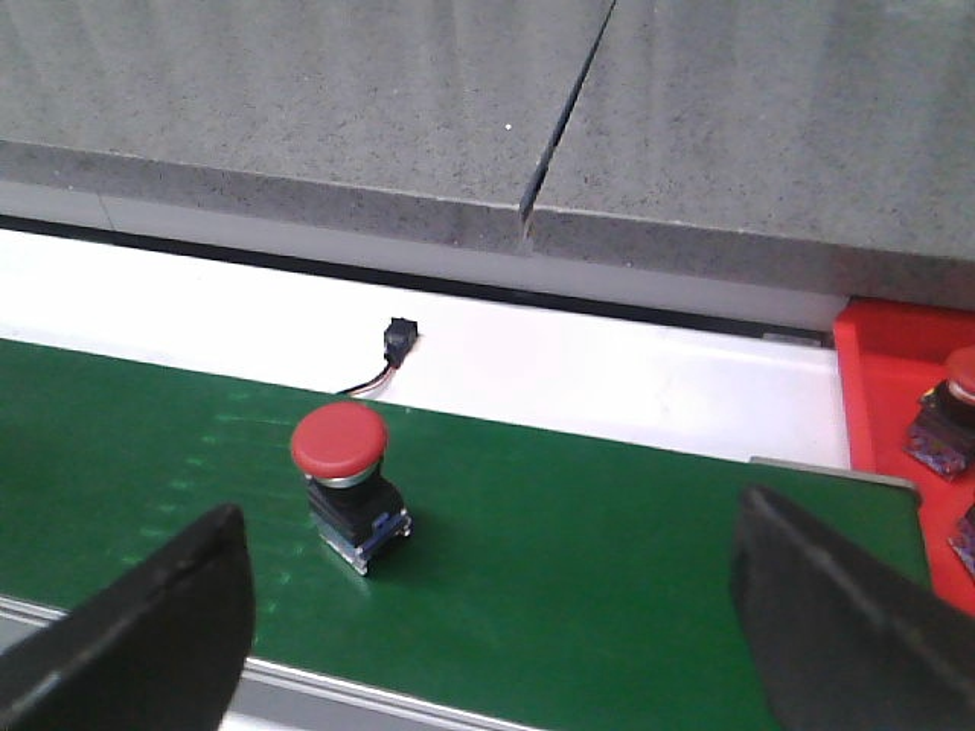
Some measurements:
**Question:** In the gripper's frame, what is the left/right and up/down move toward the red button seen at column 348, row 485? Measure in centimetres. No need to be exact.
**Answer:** Shift 6 centimetres to the left and 8 centimetres down.

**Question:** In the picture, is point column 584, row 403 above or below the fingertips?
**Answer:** In the picture, point column 584, row 403 is above the fingertips.

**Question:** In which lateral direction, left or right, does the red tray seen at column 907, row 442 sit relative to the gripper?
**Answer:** Pretty sure it's right.

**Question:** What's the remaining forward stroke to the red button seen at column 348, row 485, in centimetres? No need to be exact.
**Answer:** Close to 16 centimetres.

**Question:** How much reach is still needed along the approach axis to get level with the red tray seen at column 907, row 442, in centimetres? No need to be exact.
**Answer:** Approximately 31 centimetres.

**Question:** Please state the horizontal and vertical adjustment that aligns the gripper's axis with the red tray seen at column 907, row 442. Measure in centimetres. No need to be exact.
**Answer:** To center the red tray seen at column 907, row 442 on the tool axis, the gripper moves 25 centimetres to the right and 14 centimetres down.

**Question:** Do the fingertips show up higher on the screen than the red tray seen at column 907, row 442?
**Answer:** No.

